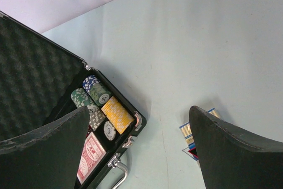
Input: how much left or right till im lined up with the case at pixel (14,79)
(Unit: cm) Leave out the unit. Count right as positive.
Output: -27
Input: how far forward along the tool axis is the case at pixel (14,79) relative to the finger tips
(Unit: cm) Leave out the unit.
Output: 18
